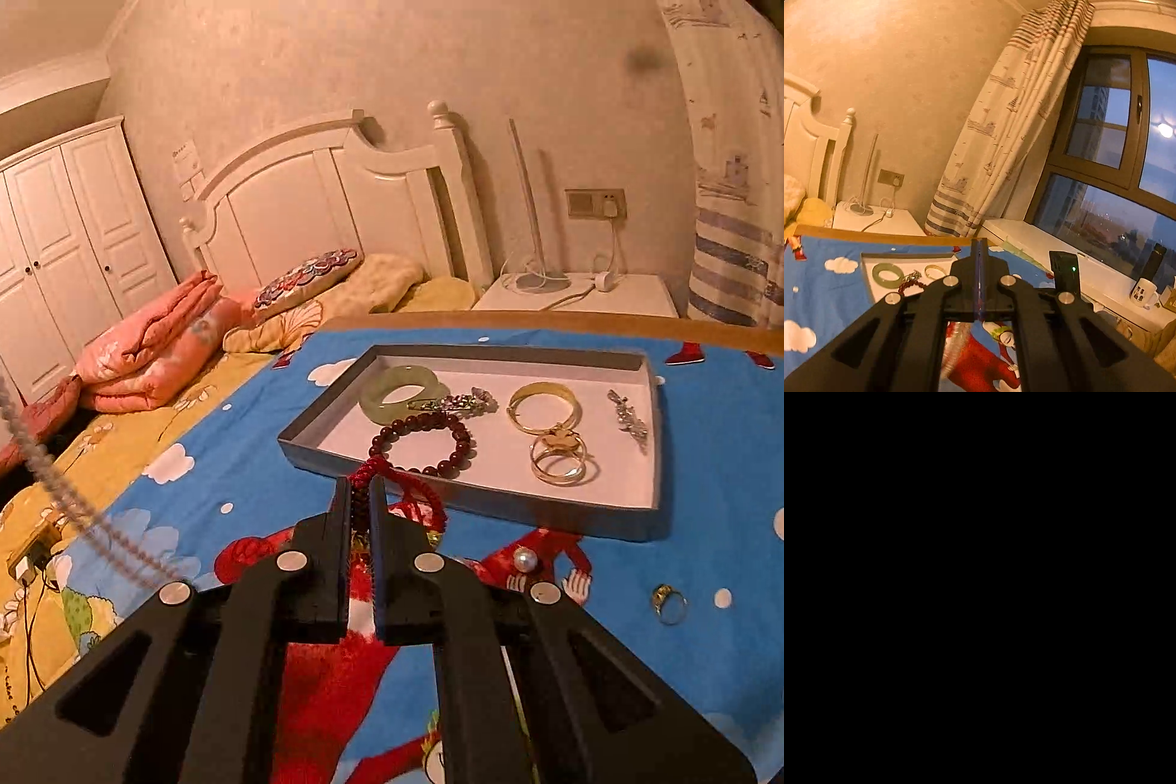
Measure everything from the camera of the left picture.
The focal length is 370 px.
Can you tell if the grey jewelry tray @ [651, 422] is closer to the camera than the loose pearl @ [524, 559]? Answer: No.
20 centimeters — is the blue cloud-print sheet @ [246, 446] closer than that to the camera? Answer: No.
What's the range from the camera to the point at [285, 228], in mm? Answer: 1362 millimeters.
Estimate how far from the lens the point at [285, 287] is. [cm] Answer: 103.6 centimeters.
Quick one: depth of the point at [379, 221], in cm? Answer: 116.4 centimeters.
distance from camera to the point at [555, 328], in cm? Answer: 40.1 centimeters.
